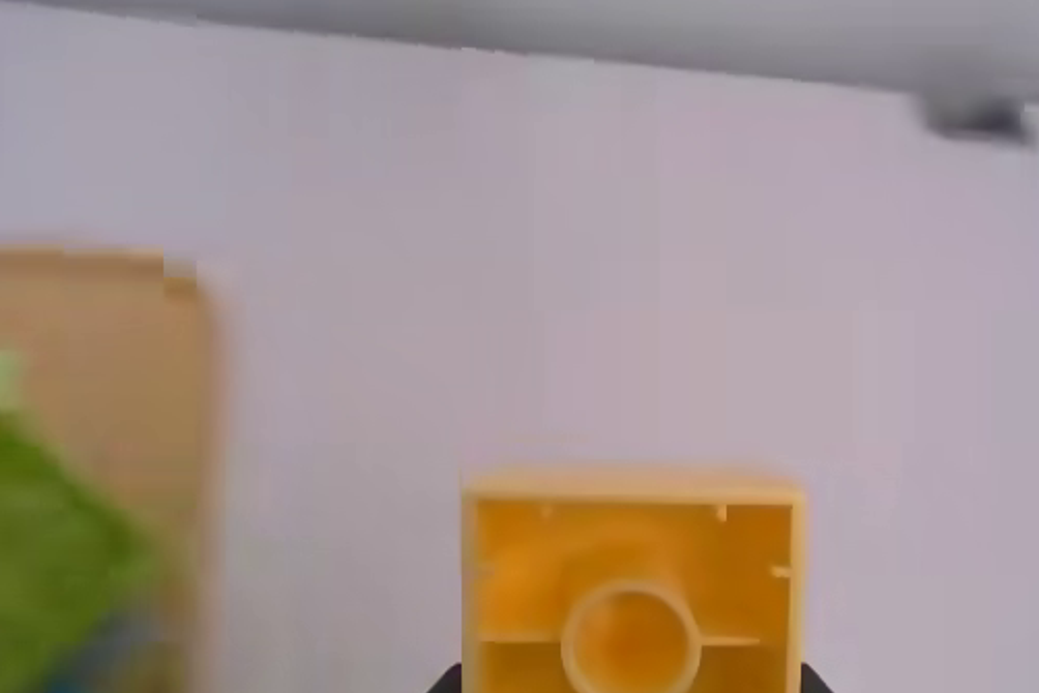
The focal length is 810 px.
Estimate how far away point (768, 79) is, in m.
0.424
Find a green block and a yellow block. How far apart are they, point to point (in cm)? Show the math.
Green block: at (19, 567), depth ≈ 21.2 cm
Yellow block: at (632, 689), depth ≈ 7.7 cm
Gap in the image plane ≈ 16.0 cm
Depth gap = 21.2 - 7.7 = 13.5 cm
Total distance = √(gap in the image plane² + depth gap²) = √(16.0² + 13.5²) = 20.9 cm
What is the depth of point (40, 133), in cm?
29.5
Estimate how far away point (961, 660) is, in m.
0.286
